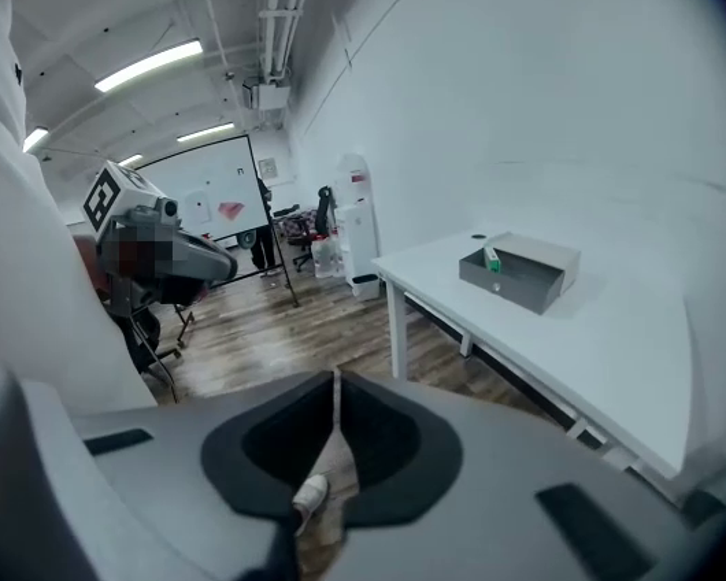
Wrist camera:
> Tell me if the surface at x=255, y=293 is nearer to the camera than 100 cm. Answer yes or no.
No.
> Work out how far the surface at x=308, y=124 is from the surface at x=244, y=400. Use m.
3.515 m.
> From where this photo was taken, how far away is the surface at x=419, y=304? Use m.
1.632 m.
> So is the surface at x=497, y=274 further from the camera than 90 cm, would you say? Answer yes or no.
No.
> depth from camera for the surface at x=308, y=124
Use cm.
243.2 cm.
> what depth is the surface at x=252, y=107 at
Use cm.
241.7 cm.
